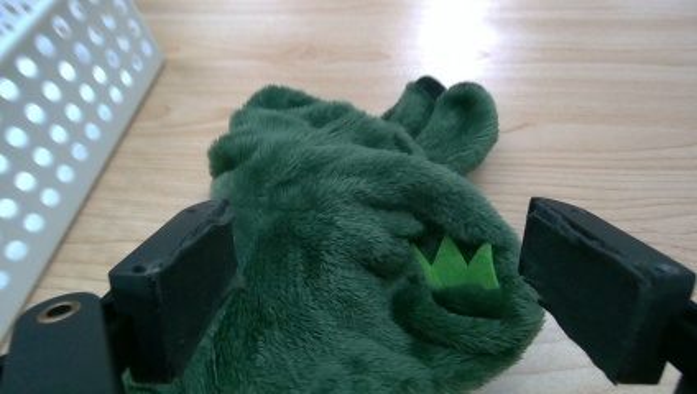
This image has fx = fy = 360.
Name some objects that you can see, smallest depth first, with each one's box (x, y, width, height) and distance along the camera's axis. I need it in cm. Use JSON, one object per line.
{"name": "green plush toy", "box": [128, 77, 414, 315], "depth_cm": 13.4}
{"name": "white perforated basket", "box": [0, 0, 163, 338], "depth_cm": 19.0}

